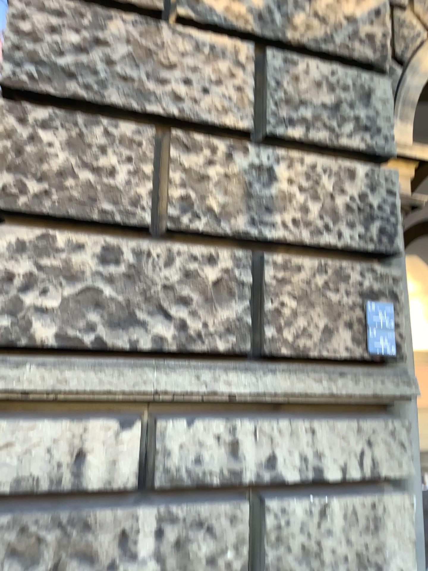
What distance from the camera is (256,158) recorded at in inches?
85.3

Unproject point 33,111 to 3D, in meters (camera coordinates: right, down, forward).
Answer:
(-0.72, -0.67, 1.90)

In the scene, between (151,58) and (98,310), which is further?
(151,58)

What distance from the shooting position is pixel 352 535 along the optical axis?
1.96 meters

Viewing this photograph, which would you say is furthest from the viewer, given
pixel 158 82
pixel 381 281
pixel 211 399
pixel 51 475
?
pixel 381 281

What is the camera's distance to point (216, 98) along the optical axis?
2.17m

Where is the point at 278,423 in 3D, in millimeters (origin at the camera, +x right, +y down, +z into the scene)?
(269, 593, 1944)

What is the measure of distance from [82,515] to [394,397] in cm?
139

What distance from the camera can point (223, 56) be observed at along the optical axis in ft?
7.31

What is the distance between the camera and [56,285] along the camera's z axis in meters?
1.79

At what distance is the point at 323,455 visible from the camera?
198cm

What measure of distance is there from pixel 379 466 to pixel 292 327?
2.31ft

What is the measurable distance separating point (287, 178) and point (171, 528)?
154 centimetres

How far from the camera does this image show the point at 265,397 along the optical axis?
76.4 inches

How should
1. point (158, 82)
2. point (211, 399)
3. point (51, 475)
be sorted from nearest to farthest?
point (51, 475), point (211, 399), point (158, 82)

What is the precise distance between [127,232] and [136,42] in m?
0.86

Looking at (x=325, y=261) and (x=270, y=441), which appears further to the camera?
(x=325, y=261)

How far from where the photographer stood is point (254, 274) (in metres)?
2.06

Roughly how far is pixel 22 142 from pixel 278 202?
110 cm

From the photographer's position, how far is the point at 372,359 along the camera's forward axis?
2133 mm

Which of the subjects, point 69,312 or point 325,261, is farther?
point 325,261

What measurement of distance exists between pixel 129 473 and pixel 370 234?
152 centimetres

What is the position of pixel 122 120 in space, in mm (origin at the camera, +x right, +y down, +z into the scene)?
(-387, -680, 2025)
